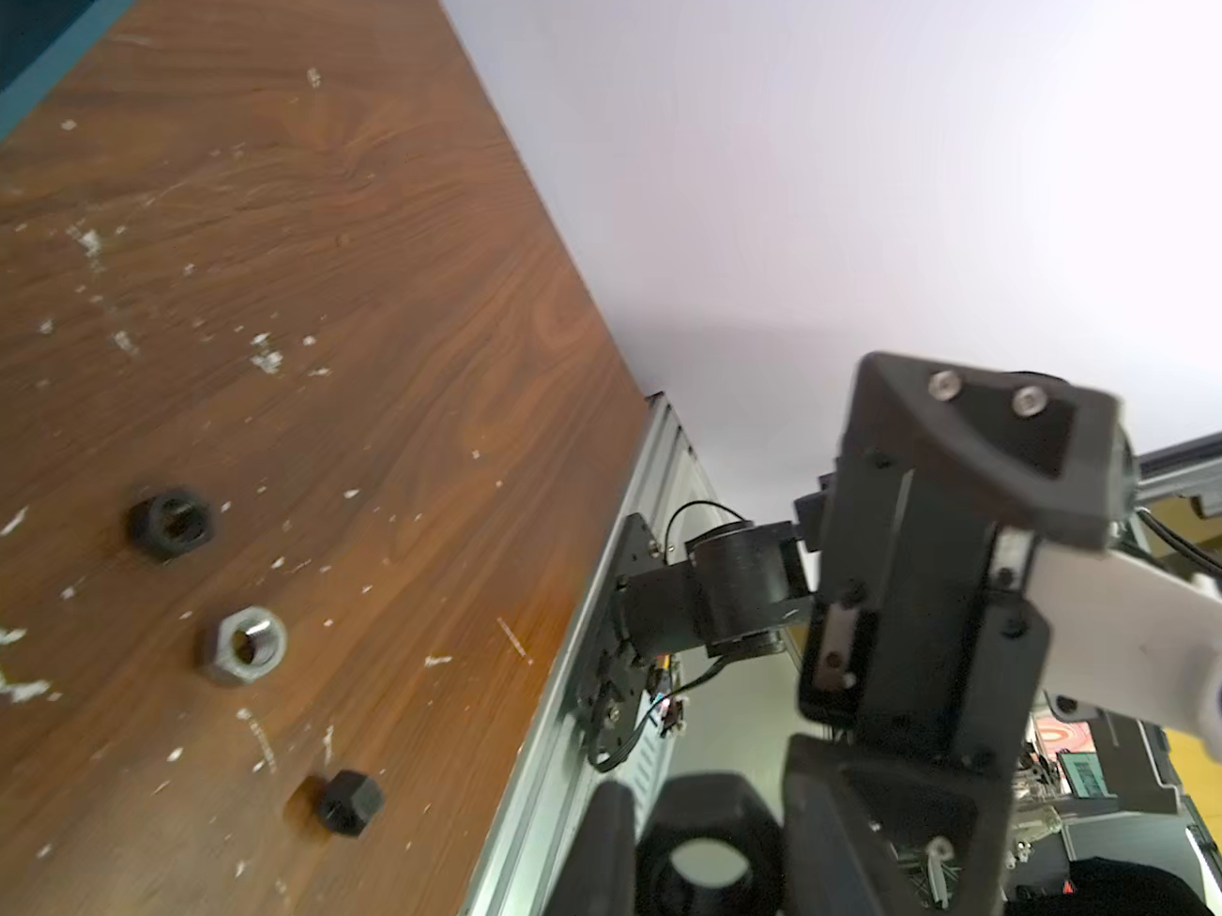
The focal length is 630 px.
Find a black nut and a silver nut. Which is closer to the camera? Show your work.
Black nut: at (707, 869), depth: about 8.4 cm
Silver nut: at (245, 647), depth: about 23.6 cm
Comparison: 8.4 < 23.6
Answer: black nut
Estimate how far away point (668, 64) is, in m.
0.56
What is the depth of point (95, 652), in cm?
19.8
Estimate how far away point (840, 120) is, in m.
0.56
